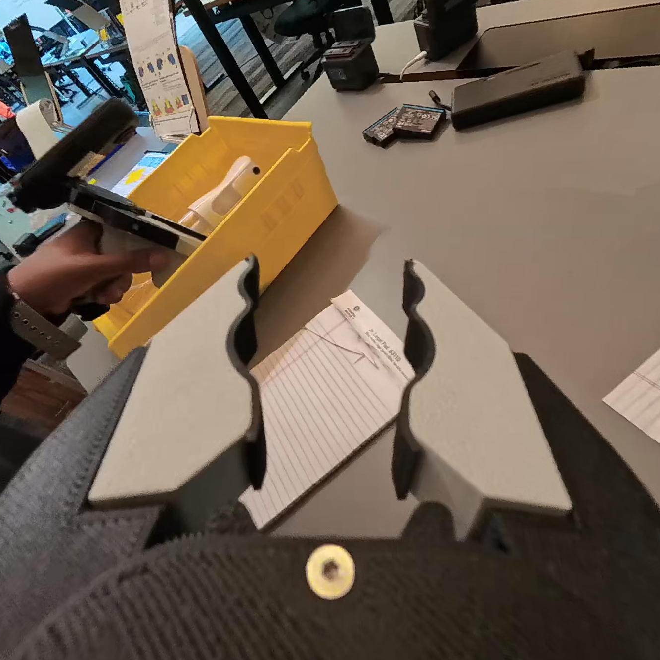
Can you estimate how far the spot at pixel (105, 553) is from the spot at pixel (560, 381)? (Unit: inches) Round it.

around 11 in

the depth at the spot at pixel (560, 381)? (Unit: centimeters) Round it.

around 27 cm

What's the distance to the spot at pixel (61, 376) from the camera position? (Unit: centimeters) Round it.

around 174 cm

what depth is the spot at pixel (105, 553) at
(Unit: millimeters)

around 58 mm

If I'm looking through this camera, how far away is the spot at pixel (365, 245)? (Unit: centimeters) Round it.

around 41 cm

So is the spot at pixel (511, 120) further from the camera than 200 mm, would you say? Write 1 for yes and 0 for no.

1

